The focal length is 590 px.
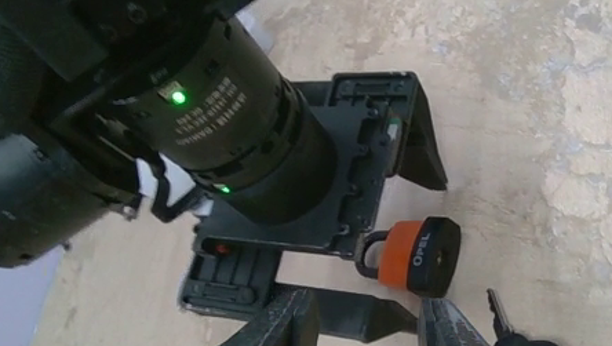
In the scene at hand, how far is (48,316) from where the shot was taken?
0.664 meters

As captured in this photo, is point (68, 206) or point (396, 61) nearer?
point (68, 206)

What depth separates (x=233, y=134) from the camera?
8.84 inches

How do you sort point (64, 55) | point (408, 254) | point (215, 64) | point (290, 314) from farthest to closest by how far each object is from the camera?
point (408, 254), point (215, 64), point (64, 55), point (290, 314)

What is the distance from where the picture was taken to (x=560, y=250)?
29.9 cm

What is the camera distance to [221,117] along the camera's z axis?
0.710 feet

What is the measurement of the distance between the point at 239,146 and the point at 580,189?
0.630ft

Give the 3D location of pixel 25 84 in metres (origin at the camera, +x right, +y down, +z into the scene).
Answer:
(-0.084, -0.026, 0.196)

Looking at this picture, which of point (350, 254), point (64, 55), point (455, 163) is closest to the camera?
point (64, 55)

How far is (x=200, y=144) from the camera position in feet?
0.728

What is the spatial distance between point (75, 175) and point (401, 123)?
5.90 inches

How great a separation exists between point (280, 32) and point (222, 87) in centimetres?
42.1

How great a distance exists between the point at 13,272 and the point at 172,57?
56.4 centimetres

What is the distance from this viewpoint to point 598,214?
0.964 ft

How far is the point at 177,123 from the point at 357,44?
32.9cm

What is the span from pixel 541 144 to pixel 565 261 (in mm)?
79

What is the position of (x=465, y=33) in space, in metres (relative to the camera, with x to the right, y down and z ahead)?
(0.117, -0.102, 0.430)

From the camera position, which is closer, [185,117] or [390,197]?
[185,117]

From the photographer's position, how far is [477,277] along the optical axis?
32.6 centimetres

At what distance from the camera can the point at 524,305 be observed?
0.976 ft

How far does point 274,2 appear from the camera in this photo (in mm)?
657

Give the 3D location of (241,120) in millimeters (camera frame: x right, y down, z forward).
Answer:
(-22, -19, 223)

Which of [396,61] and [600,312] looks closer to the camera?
[600,312]
